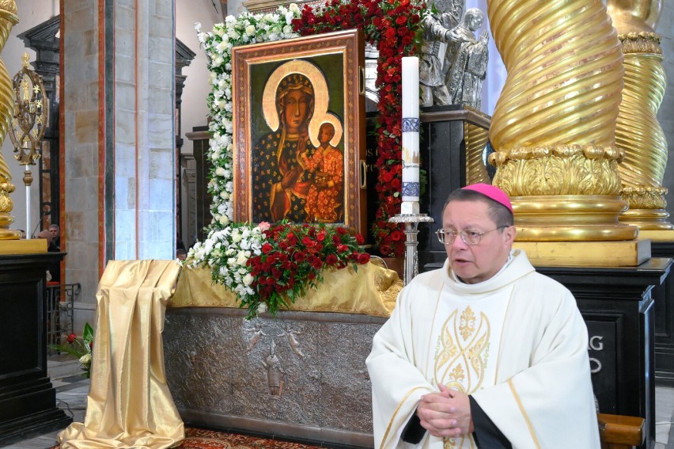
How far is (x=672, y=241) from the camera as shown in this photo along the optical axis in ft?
19.3

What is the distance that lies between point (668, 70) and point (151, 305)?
280 inches

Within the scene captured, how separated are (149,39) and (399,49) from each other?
16.1 feet

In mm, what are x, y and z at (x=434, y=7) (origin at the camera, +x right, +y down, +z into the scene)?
(738, -1637, 5441)

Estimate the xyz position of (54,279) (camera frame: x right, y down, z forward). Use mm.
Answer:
(-4078, 787, 10391)

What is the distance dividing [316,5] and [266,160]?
4.74 ft

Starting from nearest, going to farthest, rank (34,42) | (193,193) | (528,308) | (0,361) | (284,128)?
1. (528,308)
2. (0,361)
3. (284,128)
4. (34,42)
5. (193,193)

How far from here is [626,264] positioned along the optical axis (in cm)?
300

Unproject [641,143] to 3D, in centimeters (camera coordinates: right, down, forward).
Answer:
(261, -69, 618)

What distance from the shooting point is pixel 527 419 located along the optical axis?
2105mm

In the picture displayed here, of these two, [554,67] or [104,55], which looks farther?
[104,55]

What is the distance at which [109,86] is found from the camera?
8773 mm

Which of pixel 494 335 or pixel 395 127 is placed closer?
pixel 494 335

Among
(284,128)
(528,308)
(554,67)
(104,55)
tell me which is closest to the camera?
(528,308)

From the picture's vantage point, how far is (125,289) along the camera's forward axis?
457 centimetres

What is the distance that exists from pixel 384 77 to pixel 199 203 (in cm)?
263

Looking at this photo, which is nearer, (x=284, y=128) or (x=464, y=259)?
(x=464, y=259)

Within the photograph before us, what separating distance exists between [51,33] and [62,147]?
3.66 metres

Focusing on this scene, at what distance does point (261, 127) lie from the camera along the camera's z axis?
233 inches

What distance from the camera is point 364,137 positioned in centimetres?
543

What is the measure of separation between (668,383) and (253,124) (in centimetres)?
403

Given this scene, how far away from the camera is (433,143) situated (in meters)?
5.21

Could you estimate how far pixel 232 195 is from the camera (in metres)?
6.09
